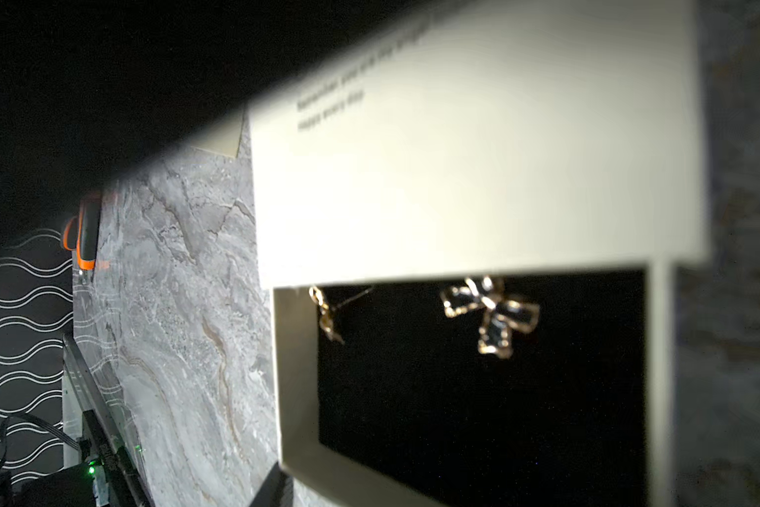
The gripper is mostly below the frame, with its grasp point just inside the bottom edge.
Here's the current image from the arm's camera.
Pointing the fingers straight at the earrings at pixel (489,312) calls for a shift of 3.3 centimetres right and 4.7 centimetres up.
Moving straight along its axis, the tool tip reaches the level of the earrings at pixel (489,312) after 0.7 centimetres.
